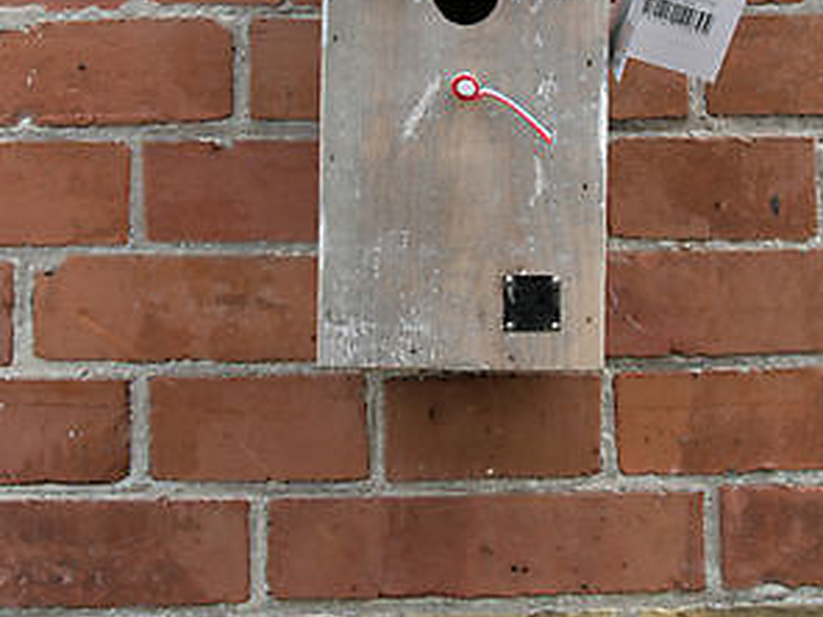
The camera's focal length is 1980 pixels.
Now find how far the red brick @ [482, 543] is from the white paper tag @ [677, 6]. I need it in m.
0.310m or so.
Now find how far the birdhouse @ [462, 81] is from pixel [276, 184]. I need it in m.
0.175m or so.
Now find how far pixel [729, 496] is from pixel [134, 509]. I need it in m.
0.323m or so.
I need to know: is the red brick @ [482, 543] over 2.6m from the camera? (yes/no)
no
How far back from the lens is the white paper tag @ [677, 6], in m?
Depth: 1.034m.
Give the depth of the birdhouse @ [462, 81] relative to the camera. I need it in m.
Looks like 0.938m.
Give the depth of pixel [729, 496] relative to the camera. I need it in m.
Roughly 1.077m from the viewpoint.
